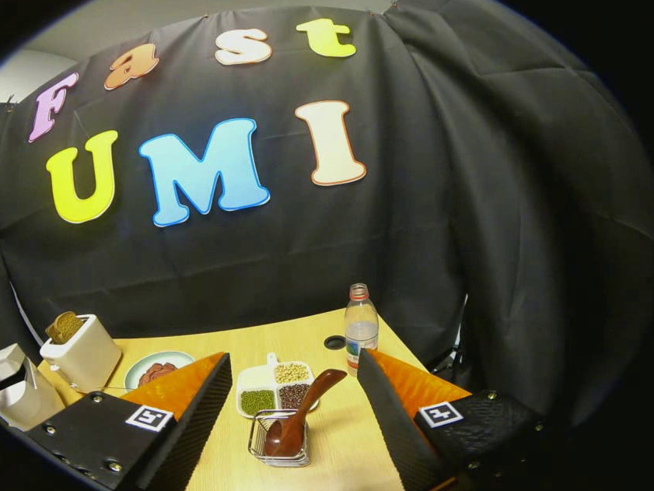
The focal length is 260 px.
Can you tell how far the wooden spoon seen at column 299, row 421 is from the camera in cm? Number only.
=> 23.5
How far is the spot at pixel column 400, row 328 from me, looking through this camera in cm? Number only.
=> 77.0
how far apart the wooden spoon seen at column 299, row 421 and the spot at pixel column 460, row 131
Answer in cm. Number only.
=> 86.2
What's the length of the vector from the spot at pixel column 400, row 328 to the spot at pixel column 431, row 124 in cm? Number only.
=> 76.3
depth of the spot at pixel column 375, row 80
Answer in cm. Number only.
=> 67.5
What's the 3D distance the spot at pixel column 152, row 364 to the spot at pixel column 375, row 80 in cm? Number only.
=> 117.1
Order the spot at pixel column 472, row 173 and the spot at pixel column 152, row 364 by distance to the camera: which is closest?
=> spot at pixel column 152, row 364
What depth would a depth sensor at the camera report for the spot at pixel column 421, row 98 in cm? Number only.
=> 66.8
